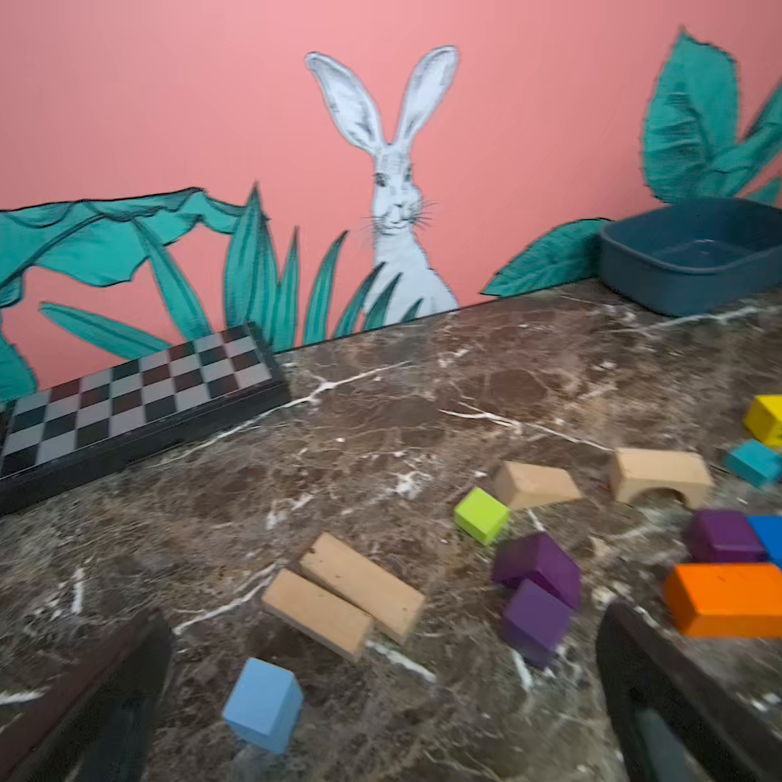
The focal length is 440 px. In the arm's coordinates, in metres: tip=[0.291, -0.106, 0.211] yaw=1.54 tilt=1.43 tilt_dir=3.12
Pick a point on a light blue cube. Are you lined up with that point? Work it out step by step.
Light blue cube: at (263, 705)
Where the gripper would land if it went straight down: below the picture
Error right in the picture ≈ -0.079 m
Error up in the picture ≈ 0.051 m
Picture right, in the arm's axes = (cos(yaw), sin(yaw)) = (cos(1.54), sin(1.54)) = (0.031, 1.000)
Picture up, in the arm's axes = (-sin(yaw), cos(yaw)) = (-1.000, 0.031)
Move = error right × picture right + error up × picture up = -0.079 × (0.031, 1.000) + 0.051 × (-1.000, 0.031) = (-0.053, -0.077) m
New position = tip + move = (0.291, -0.106) + (-0.053, -0.077) = (0.238, -0.183) m
Length of the move = √((-0.053)² + (-0.077)²) = 0.093 m
Lined up (within 0.02 m)? 0.093 ≥ 0.02, so no
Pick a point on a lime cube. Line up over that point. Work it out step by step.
Lime cube: at (482, 517)
Where the gripper would land if it went straight down: below the picture
Error right in the picture ≈ 0.060 m
Error up in the picture ≈ 0.165 m
Picture right, in the arm's axes = (cos(yaw), sin(yaw)) = (cos(1.54), sin(1.54)) = (0.031, 1.000)
Picture up, in the arm's axes = (-sin(yaw), cos(yaw)) = (-1.000, 0.031)
Move = error right × picture right + error up × picture up = 0.060 × (0.031, 1.000) + 0.165 × (-1.000, 0.031) = (-0.163, 0.065) m
New position = tip + move = (0.291, -0.106) + (-0.163, 0.065) = (0.128, -0.041) m
Length of the move = √((-0.163)² + 0.065²) = 0.175 m
Lined up before the move (within 0.02 m)? 0.175 ≥ 0.02, so no
